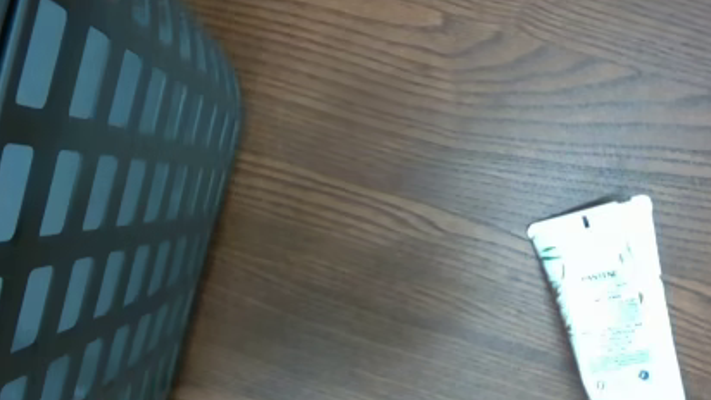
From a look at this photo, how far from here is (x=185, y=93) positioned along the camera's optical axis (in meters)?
0.248

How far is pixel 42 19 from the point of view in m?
0.147

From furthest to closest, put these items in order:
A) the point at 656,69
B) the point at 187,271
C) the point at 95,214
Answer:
the point at 656,69 → the point at 187,271 → the point at 95,214

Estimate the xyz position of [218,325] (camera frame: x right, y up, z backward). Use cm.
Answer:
(-9.4, -8.6, -38.9)

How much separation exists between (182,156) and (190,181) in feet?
0.079

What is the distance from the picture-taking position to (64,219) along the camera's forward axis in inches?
7.07

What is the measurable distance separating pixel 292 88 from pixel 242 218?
0.093m

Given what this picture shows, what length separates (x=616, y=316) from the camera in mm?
318

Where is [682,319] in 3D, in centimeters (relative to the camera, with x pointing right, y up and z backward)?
(21.5, -7.8, -34.6)

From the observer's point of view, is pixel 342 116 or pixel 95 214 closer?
pixel 95 214

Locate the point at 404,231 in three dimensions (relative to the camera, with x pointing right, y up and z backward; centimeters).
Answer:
(3.3, -2.1, -37.2)

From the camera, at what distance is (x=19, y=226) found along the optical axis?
15.9 cm

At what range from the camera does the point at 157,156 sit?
0.235 m

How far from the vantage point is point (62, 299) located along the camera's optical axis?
0.191 meters

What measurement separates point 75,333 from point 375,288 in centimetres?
20.4

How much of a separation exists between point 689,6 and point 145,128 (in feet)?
1.093

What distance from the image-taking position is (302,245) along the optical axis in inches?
15.00

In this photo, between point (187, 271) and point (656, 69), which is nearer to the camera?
point (187, 271)

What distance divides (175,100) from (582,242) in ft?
0.793

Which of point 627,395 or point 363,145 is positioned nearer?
point 627,395

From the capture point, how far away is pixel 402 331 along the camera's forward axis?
371 mm

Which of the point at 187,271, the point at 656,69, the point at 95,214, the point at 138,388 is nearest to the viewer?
the point at 95,214

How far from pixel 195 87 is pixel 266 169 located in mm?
130
